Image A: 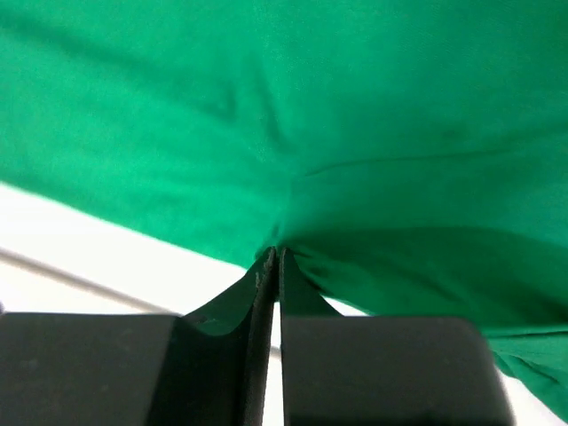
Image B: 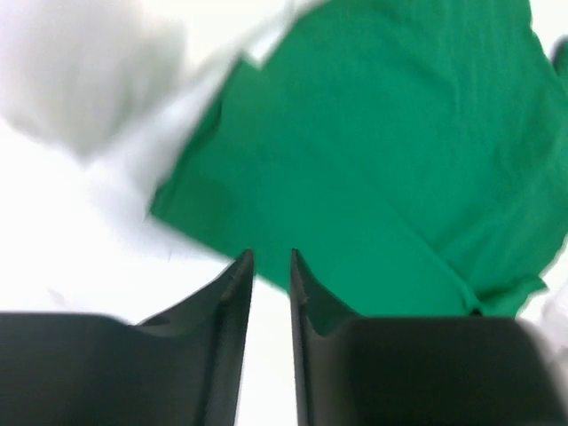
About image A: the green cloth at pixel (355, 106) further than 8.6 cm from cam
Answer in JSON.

{"estimate": true}

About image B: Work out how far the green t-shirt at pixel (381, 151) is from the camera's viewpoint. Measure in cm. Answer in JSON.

{"estimate_cm": 28.1}

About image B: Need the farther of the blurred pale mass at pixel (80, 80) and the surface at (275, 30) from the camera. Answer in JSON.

{"estimate": "surface at (275, 30)"}

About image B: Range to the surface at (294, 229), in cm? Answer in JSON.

{"estimate_cm": 26.5}

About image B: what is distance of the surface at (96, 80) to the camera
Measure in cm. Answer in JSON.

{"estimate_cm": 17.2}

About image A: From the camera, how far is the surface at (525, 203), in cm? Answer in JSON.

{"estimate_cm": 13.9}

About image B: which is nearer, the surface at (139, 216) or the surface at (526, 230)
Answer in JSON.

{"estimate": "surface at (139, 216)"}

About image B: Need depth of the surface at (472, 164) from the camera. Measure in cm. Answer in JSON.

{"estimate_cm": 34.3}

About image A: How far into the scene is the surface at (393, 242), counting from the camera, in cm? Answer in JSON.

{"estimate_cm": 16.0}

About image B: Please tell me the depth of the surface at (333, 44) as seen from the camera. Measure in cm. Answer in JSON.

{"estimate_cm": 22.7}

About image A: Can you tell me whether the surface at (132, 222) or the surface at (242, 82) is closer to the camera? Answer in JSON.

{"estimate": "surface at (242, 82)"}

